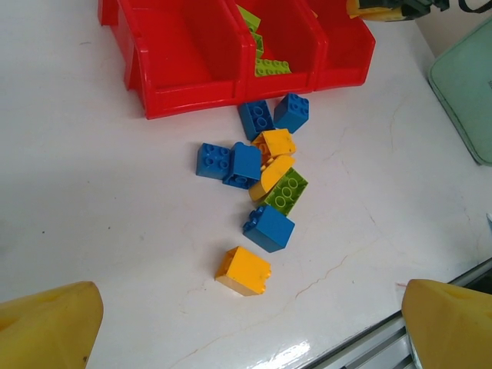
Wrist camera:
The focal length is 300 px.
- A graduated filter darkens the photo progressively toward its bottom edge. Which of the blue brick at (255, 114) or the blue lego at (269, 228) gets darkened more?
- the blue lego
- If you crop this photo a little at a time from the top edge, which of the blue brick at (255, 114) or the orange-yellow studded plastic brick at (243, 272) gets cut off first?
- the blue brick
